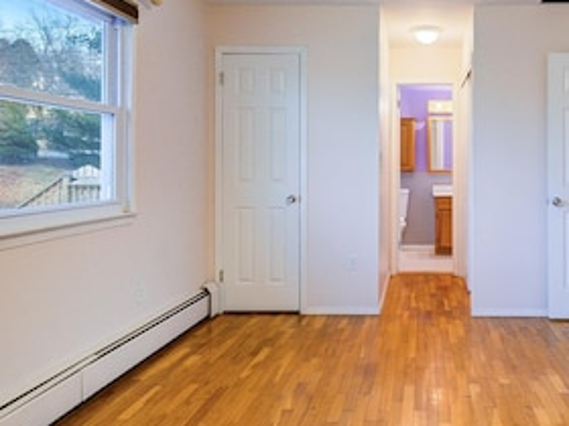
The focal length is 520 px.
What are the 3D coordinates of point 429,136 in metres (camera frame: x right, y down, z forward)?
(2.09, -1.08, 7.06)

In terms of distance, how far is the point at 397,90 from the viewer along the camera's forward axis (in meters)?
5.39

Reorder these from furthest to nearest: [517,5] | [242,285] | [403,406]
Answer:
[242,285] > [517,5] > [403,406]

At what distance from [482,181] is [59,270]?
111 inches

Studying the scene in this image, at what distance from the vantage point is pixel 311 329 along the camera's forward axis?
3971mm

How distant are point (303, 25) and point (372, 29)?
0.57 m

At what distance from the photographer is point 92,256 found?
308 cm

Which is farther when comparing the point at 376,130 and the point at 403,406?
the point at 376,130

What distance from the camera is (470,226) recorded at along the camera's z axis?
4075 millimetres

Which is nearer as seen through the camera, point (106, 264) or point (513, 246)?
point (106, 264)

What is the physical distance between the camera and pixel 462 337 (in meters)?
3.52

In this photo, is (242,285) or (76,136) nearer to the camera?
(76,136)

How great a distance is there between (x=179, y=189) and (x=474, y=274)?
230 cm

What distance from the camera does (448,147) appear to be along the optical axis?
6.98m

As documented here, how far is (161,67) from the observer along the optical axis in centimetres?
371

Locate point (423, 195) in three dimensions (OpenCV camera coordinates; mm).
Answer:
(2024, -243, 7216)

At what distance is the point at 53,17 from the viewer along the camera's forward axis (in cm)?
288

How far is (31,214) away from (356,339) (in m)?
2.05

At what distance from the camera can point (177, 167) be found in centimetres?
399

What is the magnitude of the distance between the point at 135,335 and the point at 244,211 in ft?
4.43

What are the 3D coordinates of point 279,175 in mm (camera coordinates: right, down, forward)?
(10, -318, 4360)

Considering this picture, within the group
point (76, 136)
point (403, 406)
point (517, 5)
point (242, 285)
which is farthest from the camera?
point (242, 285)

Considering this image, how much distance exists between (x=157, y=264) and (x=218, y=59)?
1711mm
